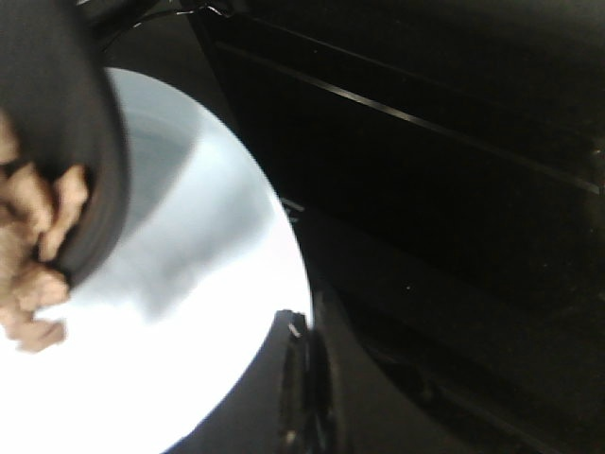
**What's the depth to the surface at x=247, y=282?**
It's roughly 122mm from the lens.

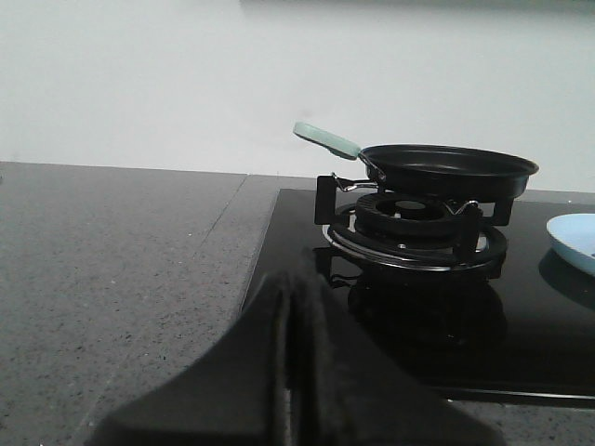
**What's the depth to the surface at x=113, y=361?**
It's roughly 269mm from the lens.

